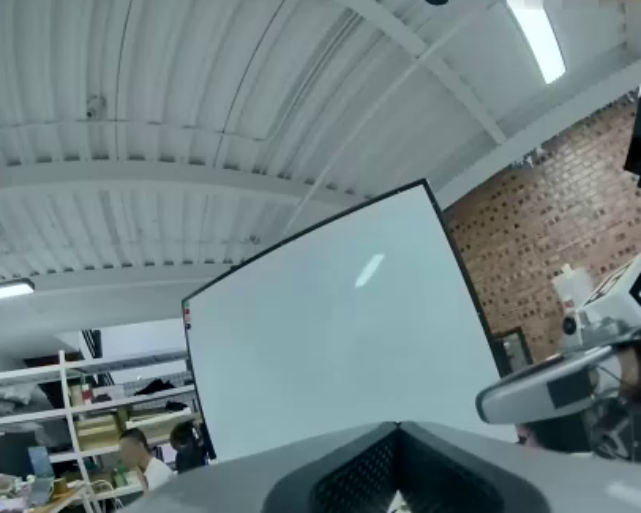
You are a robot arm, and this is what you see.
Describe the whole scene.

The camera looks up at a tilted indoor workspace with a white ribbed ceiling and a large, blank whiteboard. Cluttered shelves and two people are at the lower left, and a brick wall and some equipment are on the right. Part of a grey gripper shows along the bottom edge.

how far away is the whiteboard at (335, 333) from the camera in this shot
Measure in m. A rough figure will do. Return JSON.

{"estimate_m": 0.7}

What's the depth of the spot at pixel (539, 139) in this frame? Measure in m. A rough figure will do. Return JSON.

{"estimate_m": 1.5}

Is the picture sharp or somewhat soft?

Somewhat soft

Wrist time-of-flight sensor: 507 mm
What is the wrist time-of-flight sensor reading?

507 mm

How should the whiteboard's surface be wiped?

Gently, with a soft, dry cloth

